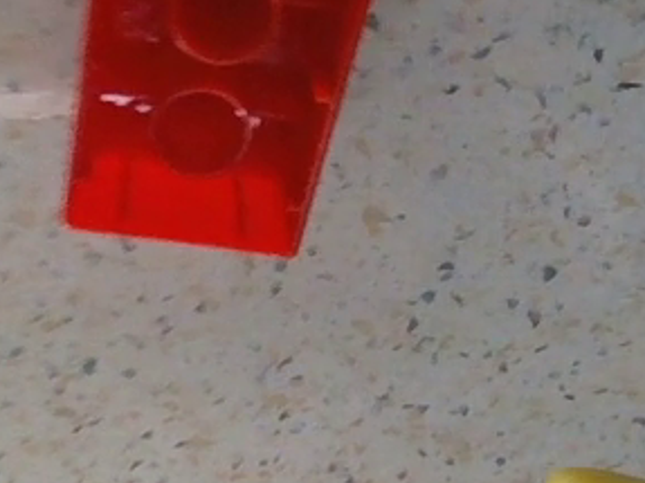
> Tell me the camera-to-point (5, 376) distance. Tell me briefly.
Point (5, 376) sits 15.8 cm from the camera.
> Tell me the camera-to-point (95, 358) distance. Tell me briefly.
Point (95, 358) sits 15.8 cm from the camera.
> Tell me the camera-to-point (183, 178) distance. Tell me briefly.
Point (183, 178) sits 11.3 cm from the camera.
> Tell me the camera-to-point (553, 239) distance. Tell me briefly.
Point (553, 239) sits 15.5 cm from the camera.
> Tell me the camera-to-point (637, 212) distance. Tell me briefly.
Point (637, 212) sits 15.4 cm from the camera.
